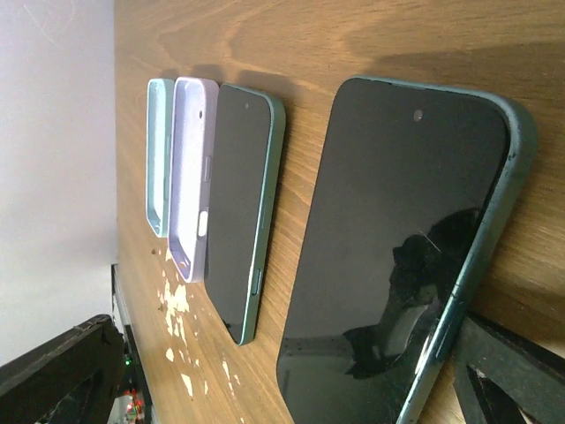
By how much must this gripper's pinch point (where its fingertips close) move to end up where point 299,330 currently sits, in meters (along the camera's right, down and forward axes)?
(0.006, 0.018, 0.054)

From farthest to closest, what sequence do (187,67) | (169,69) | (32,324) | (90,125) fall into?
(32,324), (90,125), (169,69), (187,67)

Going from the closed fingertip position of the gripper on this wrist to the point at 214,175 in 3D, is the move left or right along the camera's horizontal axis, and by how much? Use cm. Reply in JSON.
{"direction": "left", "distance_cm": 4.4}

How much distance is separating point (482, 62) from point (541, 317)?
0.209ft

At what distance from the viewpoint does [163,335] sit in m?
0.415

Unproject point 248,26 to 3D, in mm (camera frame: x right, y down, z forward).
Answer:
(-20, -103, 189)

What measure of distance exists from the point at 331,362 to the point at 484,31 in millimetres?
117

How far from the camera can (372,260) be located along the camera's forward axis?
11.1 cm

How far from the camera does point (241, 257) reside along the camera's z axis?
0.193 metres

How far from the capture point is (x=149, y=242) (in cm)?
45.3

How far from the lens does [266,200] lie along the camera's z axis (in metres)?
0.169

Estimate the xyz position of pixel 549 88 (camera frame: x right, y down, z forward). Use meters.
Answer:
(0.058, -0.027, 0.075)

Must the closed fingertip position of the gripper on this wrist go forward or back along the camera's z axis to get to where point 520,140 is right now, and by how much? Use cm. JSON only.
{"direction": "back", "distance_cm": 2.3}

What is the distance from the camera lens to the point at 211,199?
0.228 m

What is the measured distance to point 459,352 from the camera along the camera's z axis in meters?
0.089

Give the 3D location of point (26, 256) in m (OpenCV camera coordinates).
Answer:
(-0.547, 0.092, 0.728)

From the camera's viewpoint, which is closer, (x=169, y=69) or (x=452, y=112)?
(x=452, y=112)

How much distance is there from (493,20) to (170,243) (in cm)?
28.6

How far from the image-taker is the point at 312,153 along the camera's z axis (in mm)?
148

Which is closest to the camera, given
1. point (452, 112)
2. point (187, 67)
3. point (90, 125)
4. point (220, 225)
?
point (452, 112)

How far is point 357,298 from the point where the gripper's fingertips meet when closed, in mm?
33

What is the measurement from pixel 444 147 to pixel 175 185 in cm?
25.2

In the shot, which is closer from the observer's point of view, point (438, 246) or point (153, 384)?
point (438, 246)

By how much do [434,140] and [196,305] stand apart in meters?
0.256

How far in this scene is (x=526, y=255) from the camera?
0.081 meters

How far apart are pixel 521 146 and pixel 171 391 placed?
438 millimetres

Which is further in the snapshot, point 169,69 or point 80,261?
point 80,261
